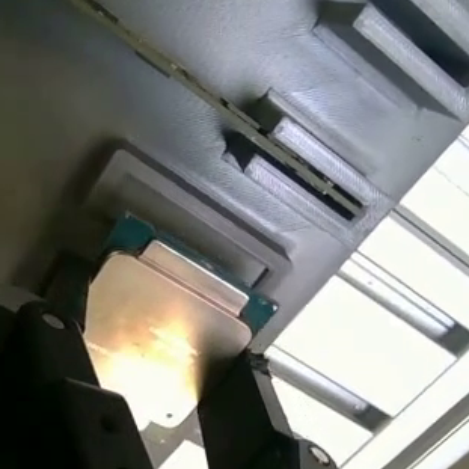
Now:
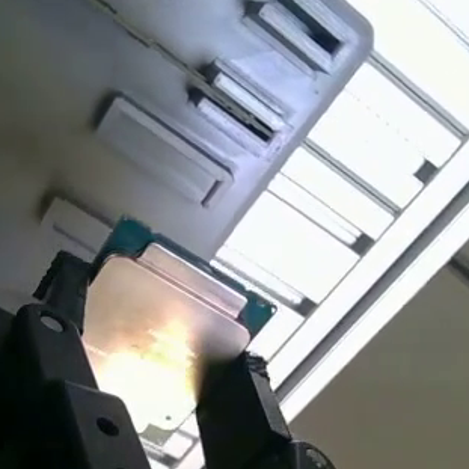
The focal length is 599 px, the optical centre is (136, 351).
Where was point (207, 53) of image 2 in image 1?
[255, 82]
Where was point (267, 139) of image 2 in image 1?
[352, 217]
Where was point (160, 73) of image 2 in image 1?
[185, 112]
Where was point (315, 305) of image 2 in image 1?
[389, 416]
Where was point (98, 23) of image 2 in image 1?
[91, 37]
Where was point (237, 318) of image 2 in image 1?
moved
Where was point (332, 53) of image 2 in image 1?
[468, 86]
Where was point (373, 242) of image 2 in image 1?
out of view
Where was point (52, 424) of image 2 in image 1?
on the gripper
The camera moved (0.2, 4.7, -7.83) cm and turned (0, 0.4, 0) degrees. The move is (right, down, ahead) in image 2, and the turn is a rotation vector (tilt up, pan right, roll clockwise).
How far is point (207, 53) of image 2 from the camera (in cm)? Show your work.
Same point in image 1: (255, 82)
Lens distortion: small
Corrected for the turn = (255, 82) rotated by (0, -0.4, 0) degrees = (251, 82)
Parallax in x = 251 - 207 = 44 px
Pixels from centre = 251 - 136 = 115 px
Depth = (focal length * move right - pixels from centre * move ahead) / parallax = (599 * 0.2 - 115 * (-7.83)) / 44 = (119.8 - (-900.45)) / 44 = 1020.25 / 44 = 23.2 cm
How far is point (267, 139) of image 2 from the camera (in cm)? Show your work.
Same point in image 1: (352, 217)
Lens distortion: small
Corrected for the turn = (352, 217) rotated by (0, -0.4, 0) degrees = (347, 217)
Parallax in x = 347 - 267 = 80 px
Pixels from centre = 347 - 136 = 211 px
Depth = (focal length * move right - pixels from centre * move ahead) / parallax = (599 * 0.2 - 211 * (-7.83)) / 80 = (119.8 - (-1652.13)) / 80 = 1771.93 / 80 = 22.1 cm
